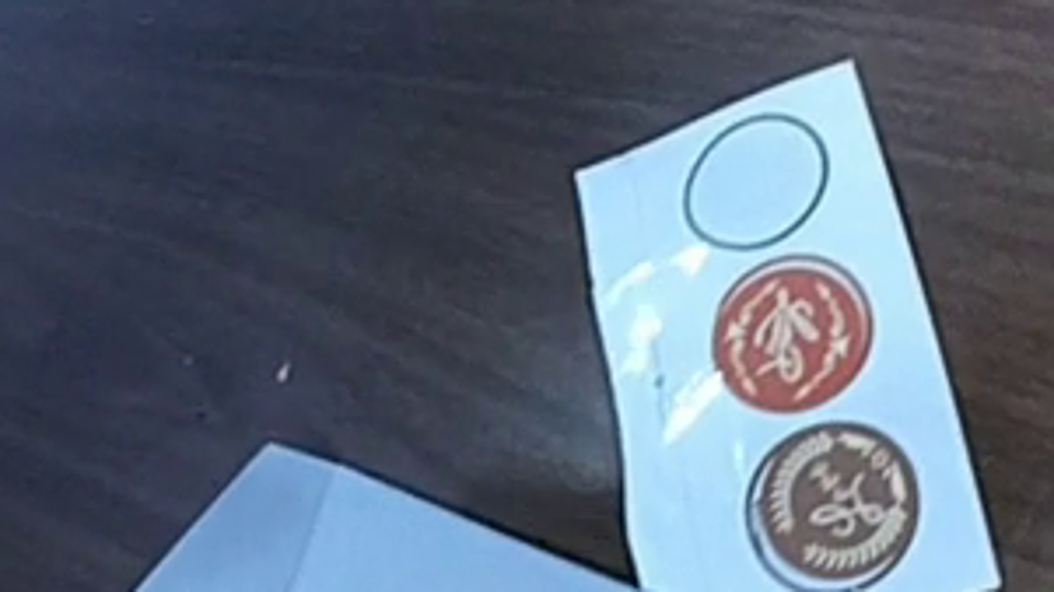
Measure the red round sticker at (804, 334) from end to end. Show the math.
Real span ≈ 3.1 cm
Edges: (716, 334), (870, 334)
Span in pixels = 870 − 716 = 154 px
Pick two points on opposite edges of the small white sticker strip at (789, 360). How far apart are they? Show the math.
Real span ≈ 6.6 cm
Edges: (616, 405), (932, 324)
Span in pixels = √((932 − 616)² + (405 − 324)²) = 326 px
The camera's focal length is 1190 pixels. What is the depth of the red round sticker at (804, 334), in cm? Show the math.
Depth = focal length × real span / span in pixels = 1190 × 3.1 / 154 = 24.0 cm
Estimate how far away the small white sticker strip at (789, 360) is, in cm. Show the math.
Depth = focal length × real span / span in pixels = 1190 × 6.6 / 326 = 24.1 cm
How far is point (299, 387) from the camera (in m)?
0.29
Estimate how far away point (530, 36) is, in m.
0.29
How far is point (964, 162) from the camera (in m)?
0.23
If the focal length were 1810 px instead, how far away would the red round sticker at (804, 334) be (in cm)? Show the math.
Depth = focal length × real span / span in pixels = 1810 × 3.1 / 154 = 36.4 cm
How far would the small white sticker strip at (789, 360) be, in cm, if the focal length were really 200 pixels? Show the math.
Depth = focal length × real span / span in pixels = 200 × 6.6 / 326 = 4.0 cm
